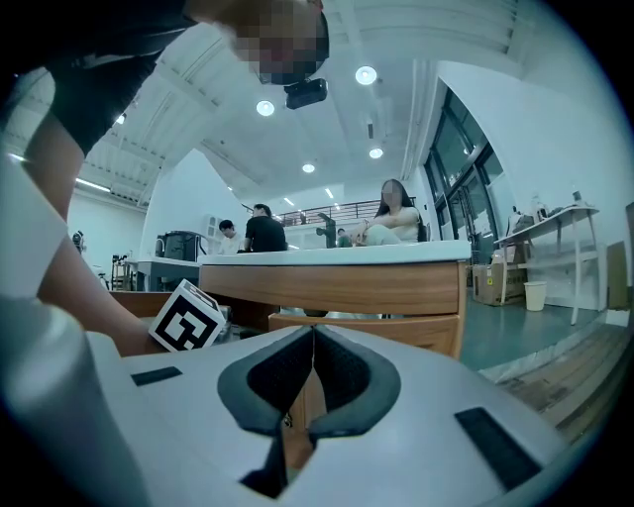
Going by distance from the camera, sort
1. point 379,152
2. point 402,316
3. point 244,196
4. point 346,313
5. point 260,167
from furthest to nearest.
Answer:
point 244,196, point 260,167, point 379,152, point 346,313, point 402,316

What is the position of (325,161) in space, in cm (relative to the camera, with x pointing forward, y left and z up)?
(586.9, -39.4, 377.2)

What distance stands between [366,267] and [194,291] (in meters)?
0.222

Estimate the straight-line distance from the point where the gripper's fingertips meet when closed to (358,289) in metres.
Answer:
0.117

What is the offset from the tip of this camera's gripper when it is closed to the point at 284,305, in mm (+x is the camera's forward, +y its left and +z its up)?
(136, 46, -41)

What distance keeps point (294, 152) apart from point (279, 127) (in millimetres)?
1286

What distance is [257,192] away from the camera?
299.06 inches

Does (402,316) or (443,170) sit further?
(443,170)

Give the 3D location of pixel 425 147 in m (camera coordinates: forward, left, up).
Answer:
(3.582, -3.482, 3.285)

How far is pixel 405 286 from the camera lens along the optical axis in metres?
0.181

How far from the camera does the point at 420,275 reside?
0.175 metres

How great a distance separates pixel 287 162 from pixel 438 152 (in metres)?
5.676

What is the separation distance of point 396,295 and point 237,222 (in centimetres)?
496.7

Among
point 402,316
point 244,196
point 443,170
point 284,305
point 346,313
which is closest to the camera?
point 402,316

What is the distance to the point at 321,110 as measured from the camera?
3.633 m

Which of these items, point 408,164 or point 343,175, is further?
point 343,175

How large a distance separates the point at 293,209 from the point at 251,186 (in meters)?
2.803

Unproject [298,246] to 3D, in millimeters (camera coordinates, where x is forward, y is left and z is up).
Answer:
(7060, 833, 184)

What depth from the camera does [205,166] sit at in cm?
320.0

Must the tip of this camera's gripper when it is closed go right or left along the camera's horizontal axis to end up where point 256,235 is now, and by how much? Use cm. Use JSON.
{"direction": "left", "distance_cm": 58.7}

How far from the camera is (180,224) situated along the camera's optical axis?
2496mm

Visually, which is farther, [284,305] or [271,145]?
[271,145]

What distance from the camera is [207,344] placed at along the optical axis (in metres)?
0.117

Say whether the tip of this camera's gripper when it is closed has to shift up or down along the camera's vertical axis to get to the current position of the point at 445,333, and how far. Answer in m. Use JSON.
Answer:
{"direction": "down", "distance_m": 0.058}

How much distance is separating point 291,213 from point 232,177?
142.93 inches

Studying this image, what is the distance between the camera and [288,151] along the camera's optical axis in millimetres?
5315

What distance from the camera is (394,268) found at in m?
0.189
